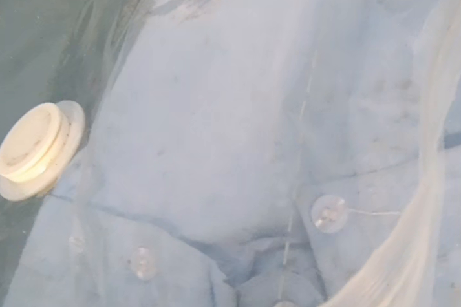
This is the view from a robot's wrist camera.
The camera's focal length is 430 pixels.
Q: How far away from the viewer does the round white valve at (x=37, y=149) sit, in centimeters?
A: Roughly 22.3 cm
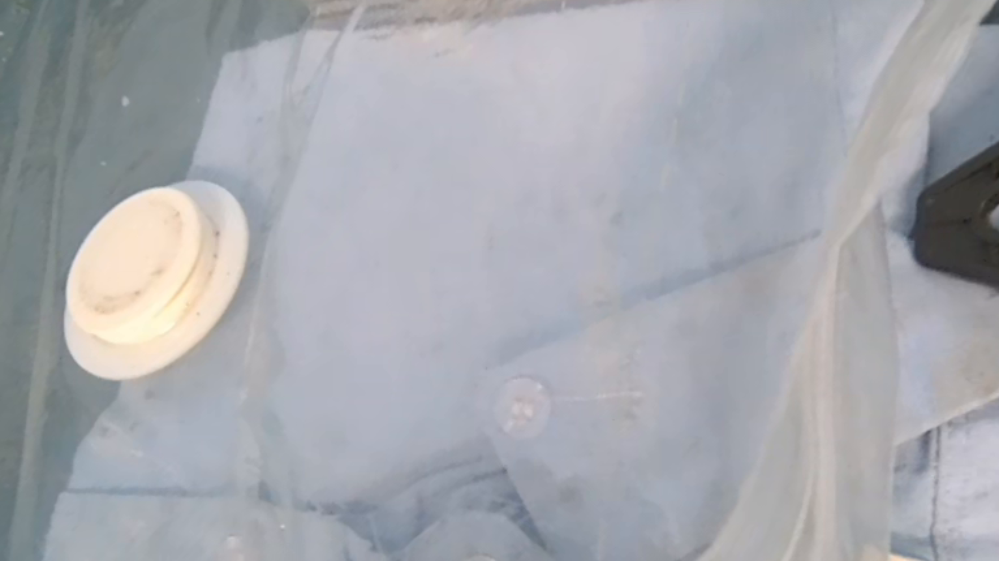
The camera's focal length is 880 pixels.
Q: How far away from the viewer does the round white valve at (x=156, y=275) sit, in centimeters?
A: Roughly 21.2 cm
